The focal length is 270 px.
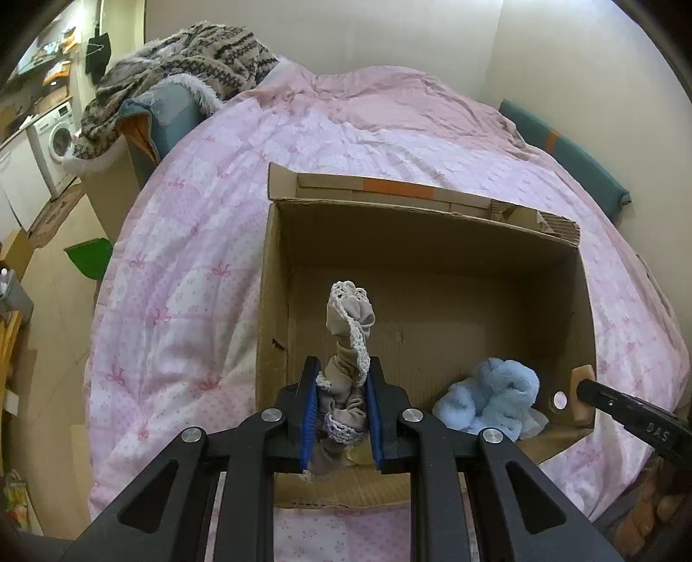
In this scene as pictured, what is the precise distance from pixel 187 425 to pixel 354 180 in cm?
33.4

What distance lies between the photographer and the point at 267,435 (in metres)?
0.07

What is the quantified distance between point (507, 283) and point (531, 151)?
39.47 inches

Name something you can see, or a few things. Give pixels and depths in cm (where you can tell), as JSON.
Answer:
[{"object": "teal cushion", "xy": [562, 147]}, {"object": "open cardboard box", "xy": [433, 242], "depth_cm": 20.5}, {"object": "pink quilt", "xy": [182, 268], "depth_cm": 27.3}, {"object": "washing machine", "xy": [56, 134]}, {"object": "fluffy light blue cloth", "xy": [489, 398], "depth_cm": 18.9}, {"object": "patterned knit blanket", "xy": [190, 56]}]

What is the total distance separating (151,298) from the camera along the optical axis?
0.24m

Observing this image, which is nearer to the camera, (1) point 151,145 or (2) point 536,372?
(2) point 536,372

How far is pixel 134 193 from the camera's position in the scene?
499 millimetres

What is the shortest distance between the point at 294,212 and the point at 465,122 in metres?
1.21

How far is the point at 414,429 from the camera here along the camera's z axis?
7.1cm

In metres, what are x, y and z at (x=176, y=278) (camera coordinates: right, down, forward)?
(-0.194, -0.019, 0.266)

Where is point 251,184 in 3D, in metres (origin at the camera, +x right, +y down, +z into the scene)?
(-0.148, -0.177, 0.389)

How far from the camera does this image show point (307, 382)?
3.83 inches

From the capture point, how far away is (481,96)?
1286 millimetres

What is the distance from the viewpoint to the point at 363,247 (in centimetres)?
21.7

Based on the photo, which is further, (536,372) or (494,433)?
(536,372)

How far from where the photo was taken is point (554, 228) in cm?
22.3

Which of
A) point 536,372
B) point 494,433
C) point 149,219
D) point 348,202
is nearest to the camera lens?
point 494,433

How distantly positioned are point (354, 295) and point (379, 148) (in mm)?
628
